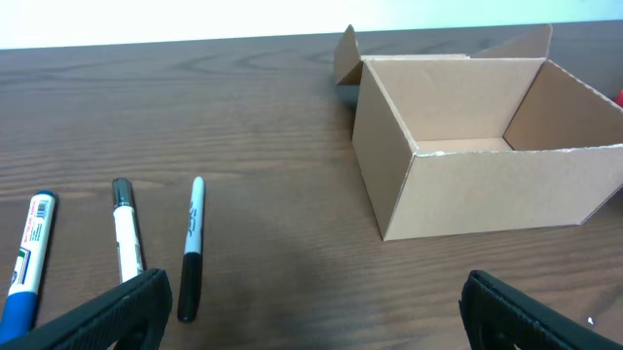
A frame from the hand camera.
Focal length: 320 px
Q: Starting a slow upward pan at the bottom of the picture, which would a viewer see before the other: the blue-capped marker seen at [18, 316] or the white marker seen at [193, 262]?
A. the blue-capped marker
B. the white marker
A: A.
Q: If the white marker seen at [193, 262] gets towed away from the middle of the image, which side goes last, left or right?
A. right
B. left
A: A.
Q: Would at least one of these be false in the camera view: 'the blue-capped marker seen at [18, 316] is right of the gripper', 'the gripper is left of the blue-capped marker seen at [18, 316]'?
A. yes
B. no
A: A.
Q: If someone said the blue-capped marker seen at [18, 316] is to the right of the white marker seen at [193, 262] in this photo, would they be right?
A. no
B. yes
A: A.
Q: Reading the image from its top edge downward, does the white marker seen at [193, 262] come after the blue-capped marker seen at [18, 316]?
A. yes
B. no
A: B.
